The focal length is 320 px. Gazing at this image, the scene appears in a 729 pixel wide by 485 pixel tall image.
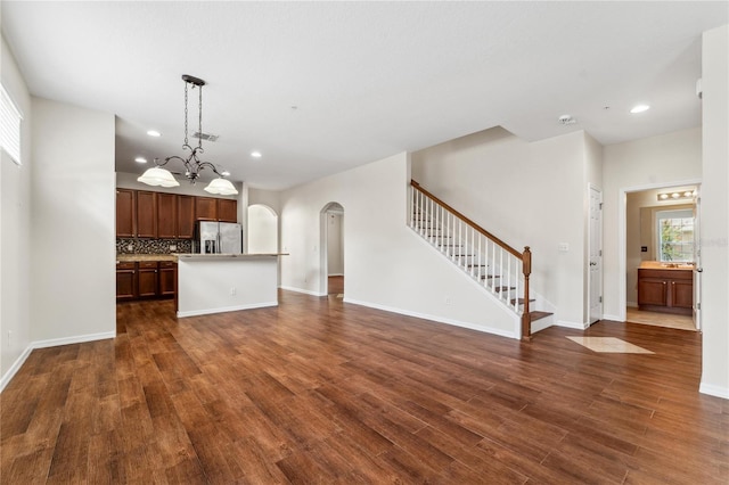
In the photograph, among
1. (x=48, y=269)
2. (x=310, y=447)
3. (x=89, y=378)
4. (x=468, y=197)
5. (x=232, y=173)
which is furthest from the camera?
(x=232, y=173)

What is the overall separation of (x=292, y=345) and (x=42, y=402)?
2092mm

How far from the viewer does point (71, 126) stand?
12.4ft

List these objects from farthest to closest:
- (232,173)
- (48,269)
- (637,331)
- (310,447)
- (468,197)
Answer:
1. (232,173)
2. (468,197)
3. (637,331)
4. (48,269)
5. (310,447)

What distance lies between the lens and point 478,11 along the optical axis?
7.35 feet

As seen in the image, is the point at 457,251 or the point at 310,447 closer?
the point at 310,447

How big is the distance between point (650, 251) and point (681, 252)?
0.44 meters

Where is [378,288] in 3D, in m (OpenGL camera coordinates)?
(0.28, -0.90, -6.19)

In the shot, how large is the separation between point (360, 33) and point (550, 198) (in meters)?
3.84

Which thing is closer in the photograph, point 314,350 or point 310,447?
point 310,447

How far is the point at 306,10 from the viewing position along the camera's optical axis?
224 cm

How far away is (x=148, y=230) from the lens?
23.4ft

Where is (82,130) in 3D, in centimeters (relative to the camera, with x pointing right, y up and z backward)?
(-342, 136, -384)

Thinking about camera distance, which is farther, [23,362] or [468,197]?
[468,197]

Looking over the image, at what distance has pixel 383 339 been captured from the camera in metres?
4.04

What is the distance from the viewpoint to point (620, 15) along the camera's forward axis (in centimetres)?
227

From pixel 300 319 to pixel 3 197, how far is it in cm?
357

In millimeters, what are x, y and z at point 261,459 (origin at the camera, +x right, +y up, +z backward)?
(-572, -1203, -1760)

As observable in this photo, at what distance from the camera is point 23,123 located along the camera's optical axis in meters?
3.22

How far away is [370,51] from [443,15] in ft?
2.20

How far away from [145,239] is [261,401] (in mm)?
6683

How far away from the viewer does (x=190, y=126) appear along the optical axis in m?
4.40

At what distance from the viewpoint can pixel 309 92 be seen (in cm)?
345
